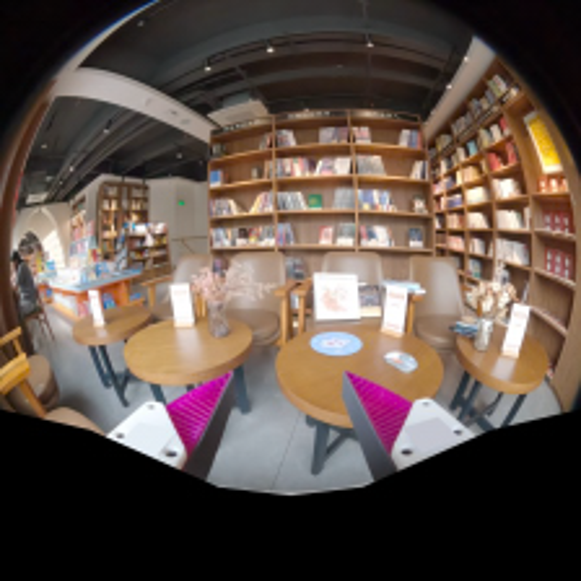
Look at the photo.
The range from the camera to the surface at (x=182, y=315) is 1.0 m.
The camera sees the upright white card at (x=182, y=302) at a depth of 1.0 m.
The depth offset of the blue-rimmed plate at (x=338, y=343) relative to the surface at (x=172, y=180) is -4.5 m.
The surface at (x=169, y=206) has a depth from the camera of 5.4 m.
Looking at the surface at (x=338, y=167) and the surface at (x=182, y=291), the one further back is the surface at (x=338, y=167).
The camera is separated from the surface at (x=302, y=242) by 2.7 m.
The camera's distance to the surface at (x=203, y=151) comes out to 4.2 m.
